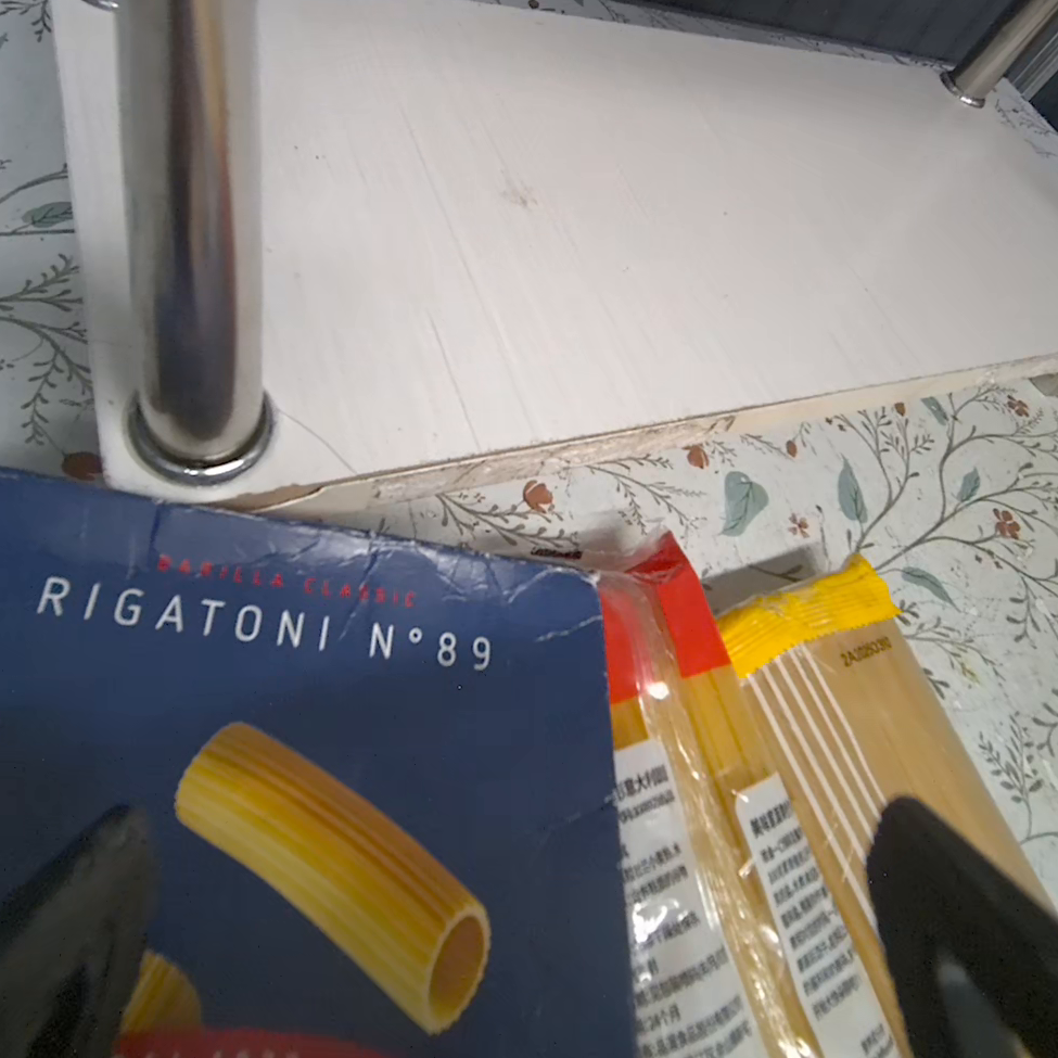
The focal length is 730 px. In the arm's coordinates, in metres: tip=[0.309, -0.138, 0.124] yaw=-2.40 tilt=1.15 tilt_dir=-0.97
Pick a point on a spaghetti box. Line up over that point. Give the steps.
Spaghetti box: at (175, 779)
Going straight down, the gripper lands at: (424, 898)
Gap right in the image: about -0.045 m
Gap up in the image: about 0.016 m
Image right, in the arm's axes = (cos(yaw), sin(yaw)) = (cos(-2.40), sin(-2.40)) = (-0.737, -0.675)
Image up, in the arm's axes = (-sin(yaw), cos(yaw)) = (0.675, -0.737)
Move = gap right * image right + gap up * image up = -0.045 * (-0.737, -0.675) + 0.016 * (0.675, -0.737) = (0.044, 0.019) m
Goal = tip + move = (0.309, -0.138) + (0.044, 0.019) = (0.353, -0.119) m
Length of the move = sqrt(0.044^2 + 0.019^2) = 0.048 m
Lined up before the move (within 0.02 m)? 0.048 >= 0.02, so no
